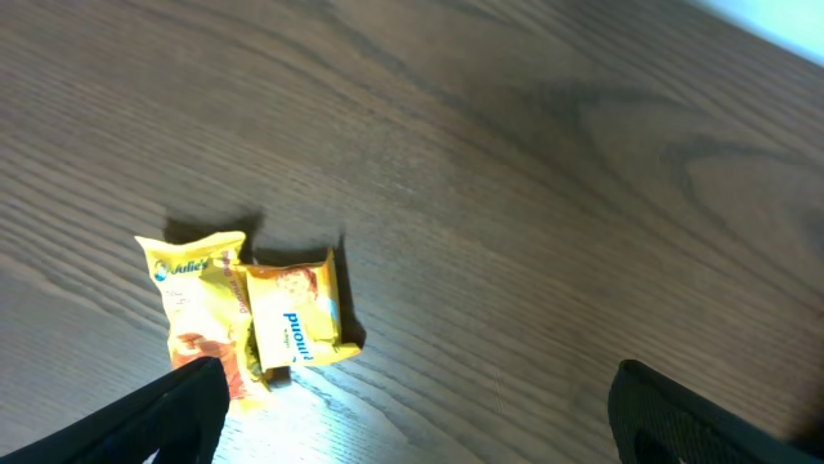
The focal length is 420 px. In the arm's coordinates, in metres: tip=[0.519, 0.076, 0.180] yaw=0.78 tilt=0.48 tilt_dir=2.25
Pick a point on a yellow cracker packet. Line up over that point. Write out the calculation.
Yellow cracker packet: pixel (292, 291)
Where the gripper would land: (397, 288)
Error right in the image: about -0.063 m
Error up in the image: about 0.000 m
Image right, in the arm's axes = (cos(yaw), sin(yaw)) = (cos(0.78), sin(0.78)) = (0.711, 0.703)
Image up, in the arm's axes = (-sin(yaw), cos(yaw)) = (-0.703, 0.711)
Move = error right * image right + error up * image up = -0.063 * (0.711, 0.703) + 0.000 * (-0.703, 0.711) = (-0.045, -0.044) m
New position = tip + move = (0.519, 0.076) + (-0.045, -0.044) = (0.474, 0.032) m
Distance to move = sqrt((-0.045)^2 + (-0.044)^2) = 0.063 m
Lined up before moving (within 0.02 m)? 0.063 >= 0.02, so no
